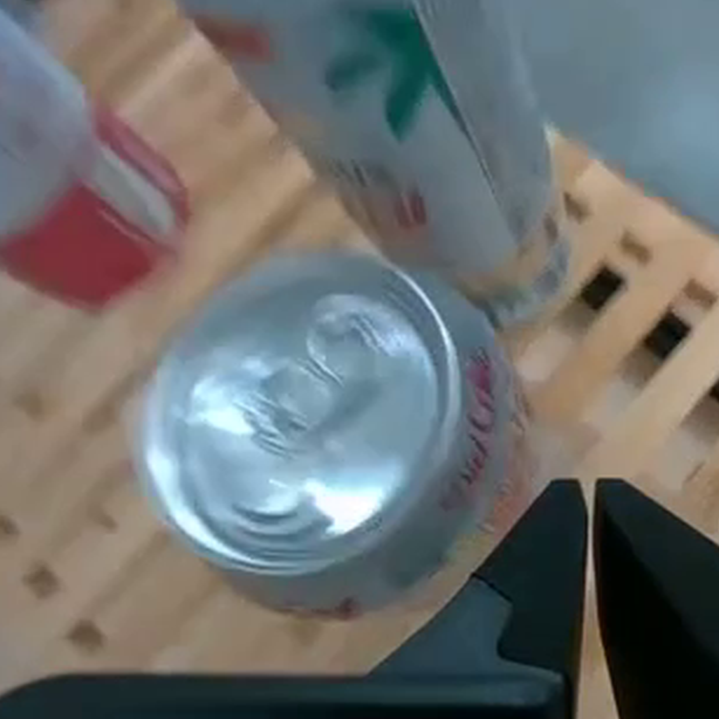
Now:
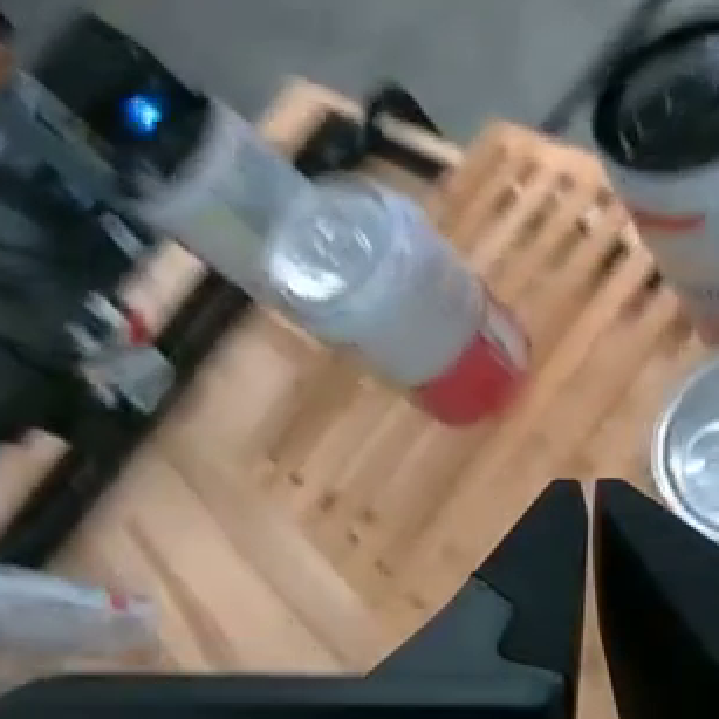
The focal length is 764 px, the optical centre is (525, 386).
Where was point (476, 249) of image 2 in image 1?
[148, 75]
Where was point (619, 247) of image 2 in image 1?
hidden
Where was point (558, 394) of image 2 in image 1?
[217, 281]
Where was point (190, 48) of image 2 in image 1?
out of view
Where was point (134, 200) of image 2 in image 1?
out of view
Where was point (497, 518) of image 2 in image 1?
[116, 433]
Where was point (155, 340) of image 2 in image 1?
out of view
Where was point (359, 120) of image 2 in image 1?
out of view
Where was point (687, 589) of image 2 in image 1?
on the gripper
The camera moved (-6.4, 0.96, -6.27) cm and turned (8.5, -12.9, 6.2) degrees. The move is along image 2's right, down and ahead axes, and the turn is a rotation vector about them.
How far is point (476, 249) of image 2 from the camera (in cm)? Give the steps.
In image 1: (148, 75)
Lens distortion: small
Without the rotation = (148, 75) rotated by (-8.5, 12.9, -6.2) degrees = (333, 248)
Shift in x = 333 - 476 = -143 px
Pixels from centre = 333 - 525 = -192 px
Depth = (focal length * move right - pixels from centre * move ahead) / shift = (764 * (-6.4) - (-192) * (-6.27)) / (-143) = (-4889.6 - 1203.84) / (-143) = -6093.44 / (-143) = 42.6 cm
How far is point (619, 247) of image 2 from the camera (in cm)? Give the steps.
In image 1: hidden, so can't triangulate
Estimated depth ~ 38.8 cm
